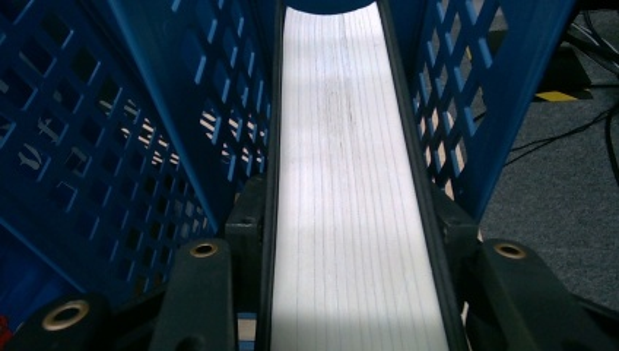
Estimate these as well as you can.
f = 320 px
camera-to-point (409, 133) distance: 84 mm.
straight-line distance point (216, 59) to point (286, 224): 65 mm.
estimated depth of point (339, 122): 88 mm.
estimated depth of point (113, 126): 171 mm.
point (216, 59) z-depth: 106 mm.
lens-to-point (286, 224) distance: 75 mm.
direct distance point (113, 126)–point (339, 122): 142 mm.
